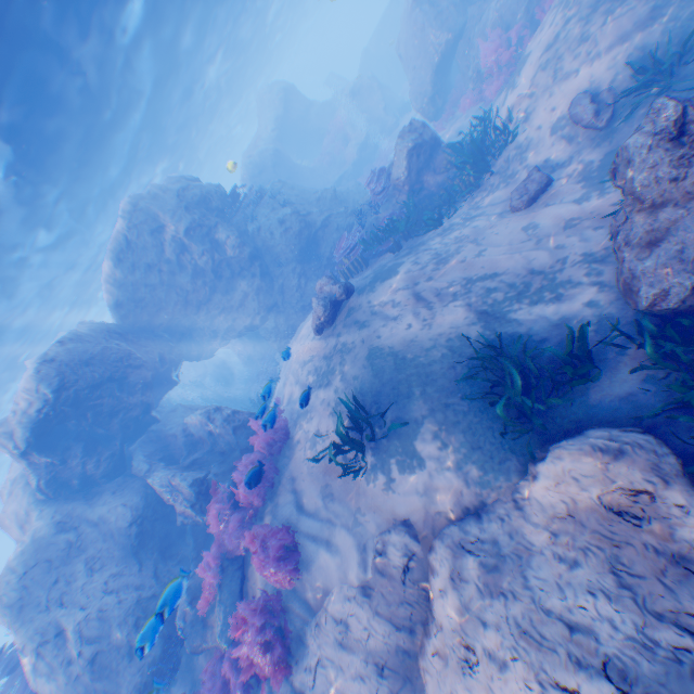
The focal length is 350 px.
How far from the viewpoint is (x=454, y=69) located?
20.7 metres

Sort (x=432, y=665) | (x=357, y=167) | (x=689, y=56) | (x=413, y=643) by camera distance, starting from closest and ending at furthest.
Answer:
1. (x=432, y=665)
2. (x=413, y=643)
3. (x=689, y=56)
4. (x=357, y=167)

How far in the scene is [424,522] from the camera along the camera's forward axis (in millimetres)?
6062

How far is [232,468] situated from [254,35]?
34.0 meters

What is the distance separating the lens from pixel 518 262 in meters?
7.56

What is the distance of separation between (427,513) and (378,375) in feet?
9.73

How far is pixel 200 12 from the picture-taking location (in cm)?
1739

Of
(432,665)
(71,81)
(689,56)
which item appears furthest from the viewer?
(71,81)

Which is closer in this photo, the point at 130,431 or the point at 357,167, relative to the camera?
the point at 130,431

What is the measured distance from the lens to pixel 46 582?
9062 mm

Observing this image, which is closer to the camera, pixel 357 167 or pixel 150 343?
pixel 150 343

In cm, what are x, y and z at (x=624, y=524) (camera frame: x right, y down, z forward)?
(323, 207, 404)

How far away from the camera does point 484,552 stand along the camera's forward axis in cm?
496

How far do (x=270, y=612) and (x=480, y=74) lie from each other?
2018 cm

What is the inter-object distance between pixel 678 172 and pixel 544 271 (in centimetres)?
264

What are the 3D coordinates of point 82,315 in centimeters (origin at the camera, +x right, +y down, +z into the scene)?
(-2167, -263, 2848)

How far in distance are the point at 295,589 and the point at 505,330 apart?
656cm

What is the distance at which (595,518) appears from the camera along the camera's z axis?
4227mm

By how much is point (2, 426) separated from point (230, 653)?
29.5 feet

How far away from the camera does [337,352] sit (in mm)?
9352

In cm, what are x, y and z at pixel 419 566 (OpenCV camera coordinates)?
(123, 374, 590)

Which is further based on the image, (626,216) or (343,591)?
(343,591)

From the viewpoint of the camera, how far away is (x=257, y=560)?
23.6ft
